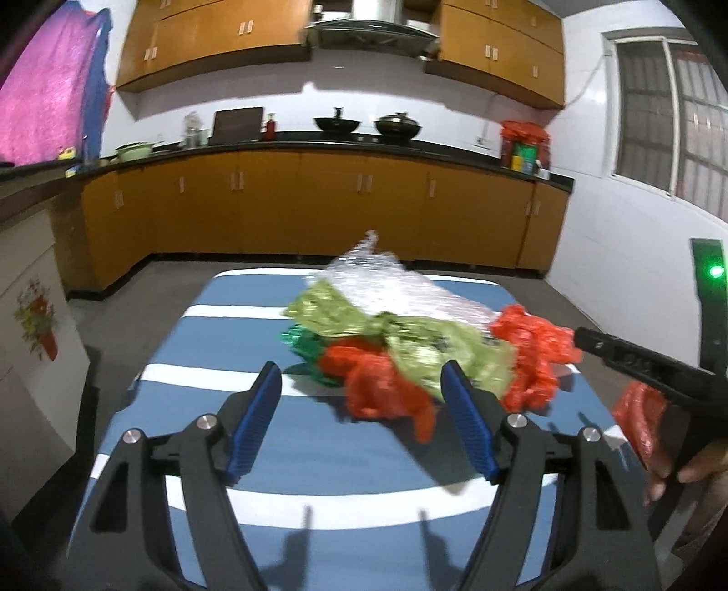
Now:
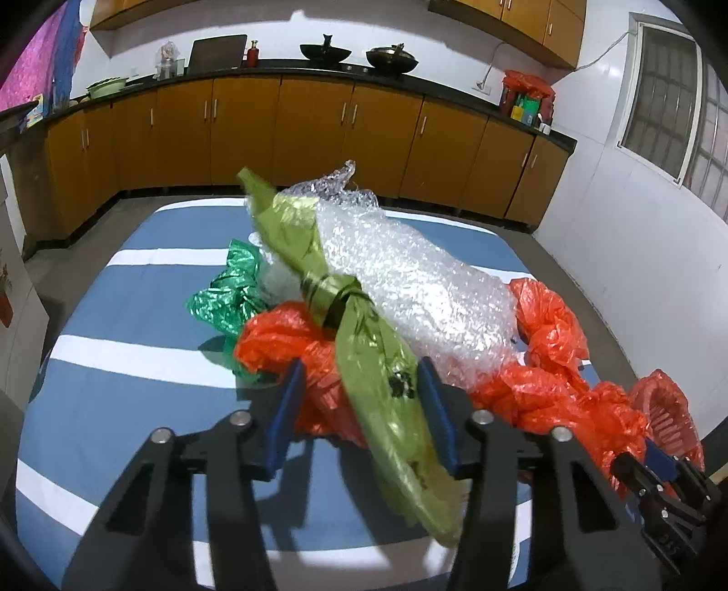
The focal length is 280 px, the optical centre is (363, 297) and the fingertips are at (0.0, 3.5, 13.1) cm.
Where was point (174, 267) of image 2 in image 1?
[246, 319]
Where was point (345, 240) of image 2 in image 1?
[377, 296]
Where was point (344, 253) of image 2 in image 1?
[378, 305]
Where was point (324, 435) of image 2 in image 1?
[376, 419]
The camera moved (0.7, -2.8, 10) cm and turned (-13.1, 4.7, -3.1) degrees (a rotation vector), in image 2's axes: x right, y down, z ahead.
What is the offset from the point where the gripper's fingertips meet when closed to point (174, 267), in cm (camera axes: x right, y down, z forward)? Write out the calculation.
Same point in image 1: (246, 319)
Lens distortion: too large to triangulate
Depth by eye ≈ 23.3 cm
Right of the camera ≈ -19.0 cm
Down from the camera ≈ -3.0 cm
Offset = (right, down, depth) - fingertips = (-19.0, -3.0, 23.3) - (0.0, 3.5, 13.1) = (-19.0, -6.5, 10.2) cm
Between the fingers? no
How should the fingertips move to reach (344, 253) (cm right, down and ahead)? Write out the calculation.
Same point in image 1: (378, 305)
Lens distortion: too large to triangulate
Depth by eye ≈ 15.2 cm
Right of the camera = (x - centre x) · depth / focal length = (344 - 363) · 15.2 / 280 = -1.0 cm
Down from the camera = (y - centre y) · depth / focal length = (253 - 297) · 15.2 / 280 = -2.4 cm
Offset = (right, down, depth) - fingertips = (-1.0, -2.4, 15.2) - (0.0, 3.5, 13.1) = (-1.0, -5.9, 2.1) cm
Between the fingers? no
